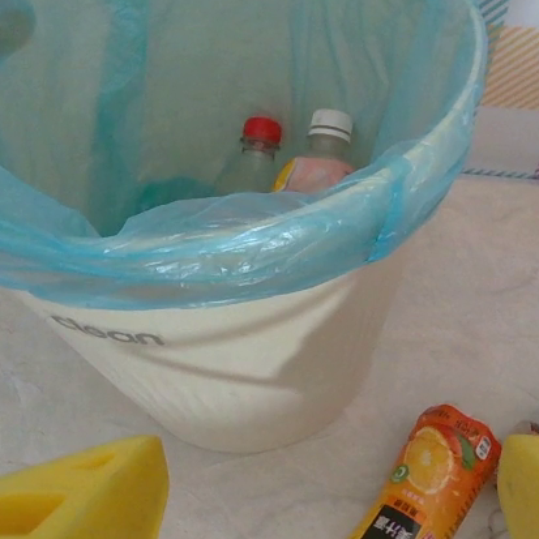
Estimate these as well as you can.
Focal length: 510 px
What's the image-vertical offset of the white cap near column 332, row 123 from the gripper's line in the wrist camera? -> up: 0.007 m
Do you need to move left to be aligned with the red cap near column 262, row 129? -> yep
Approach-axis distance from fingertips to the white cap near column 332, row 123, please. -> 0.300 m
Compute the distance along the gripper's forward axis from the finger tips to the red cap near column 262, row 129. -> 0.339 m
